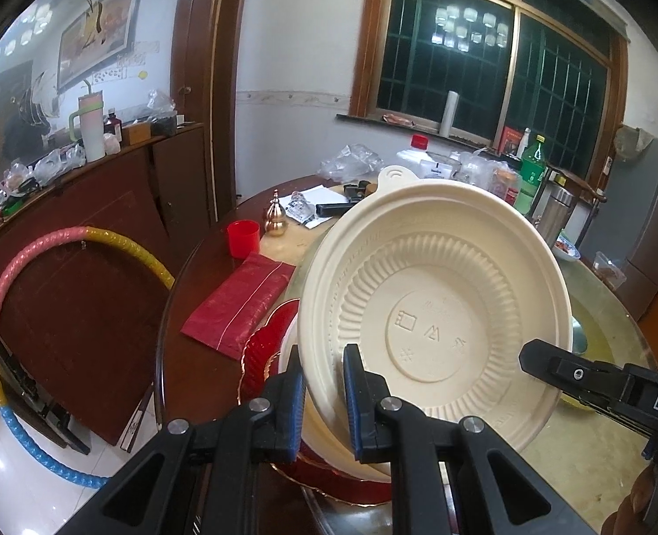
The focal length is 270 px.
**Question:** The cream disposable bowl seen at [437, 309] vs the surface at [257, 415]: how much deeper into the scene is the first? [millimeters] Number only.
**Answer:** 78

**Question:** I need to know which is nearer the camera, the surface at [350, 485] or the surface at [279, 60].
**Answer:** surface at [350, 485]

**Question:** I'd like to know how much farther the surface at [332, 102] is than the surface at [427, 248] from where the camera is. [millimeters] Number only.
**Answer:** 1278

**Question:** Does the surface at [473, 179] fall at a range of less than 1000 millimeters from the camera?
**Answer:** yes

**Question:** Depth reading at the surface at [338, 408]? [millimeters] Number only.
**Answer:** 90

